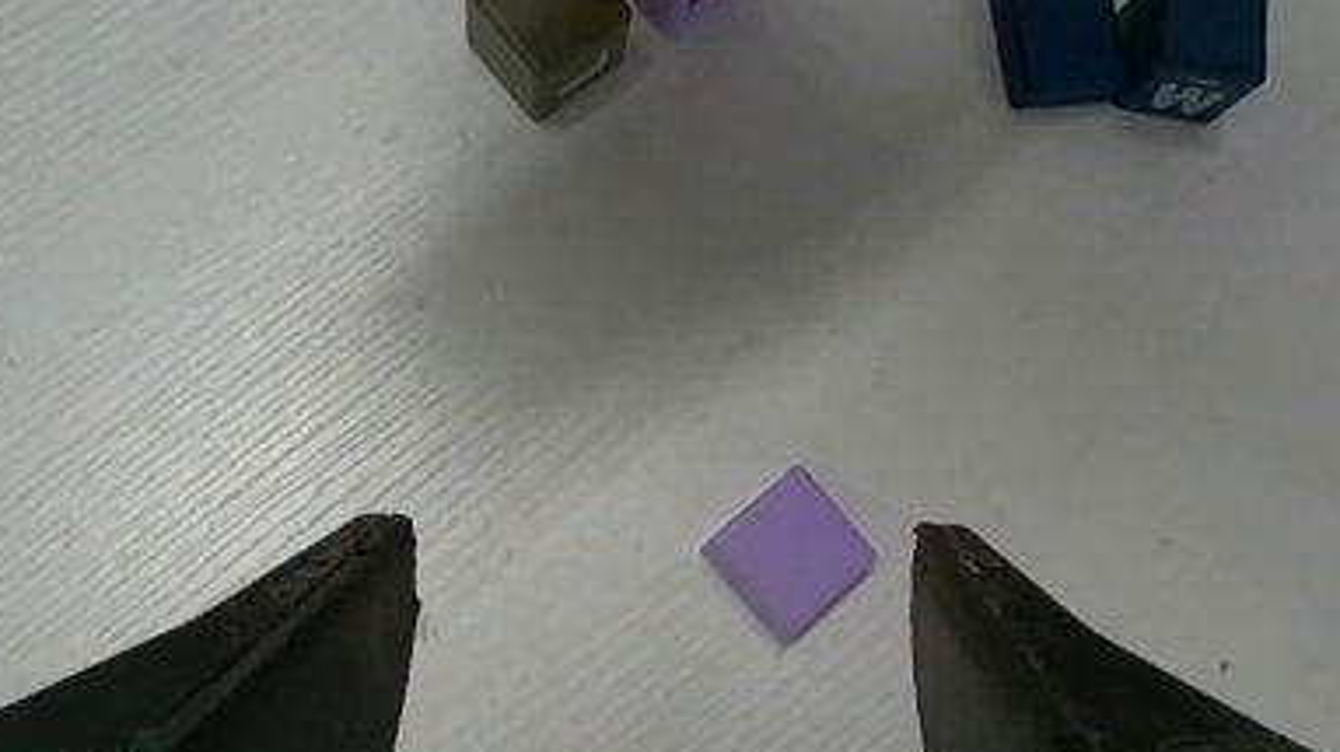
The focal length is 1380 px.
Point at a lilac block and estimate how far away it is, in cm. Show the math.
Position in the image: (788, 557)
Endpoints: (742, 599), (841, 511)
Span in pixels = √((841 - 742)² + (599 - 511)²) = 132 px
Physical span ≈ 3.2 cm
Depth = focal length · physical span / span in pixels = 1380 · 3.2 / 132 = 33.5 cm
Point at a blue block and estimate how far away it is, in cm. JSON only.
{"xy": [1054, 15], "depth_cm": 36.2}
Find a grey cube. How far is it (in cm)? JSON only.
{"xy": [547, 19], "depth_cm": 32.5}
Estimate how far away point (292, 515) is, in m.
0.32
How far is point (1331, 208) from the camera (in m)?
0.38
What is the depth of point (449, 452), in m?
0.33
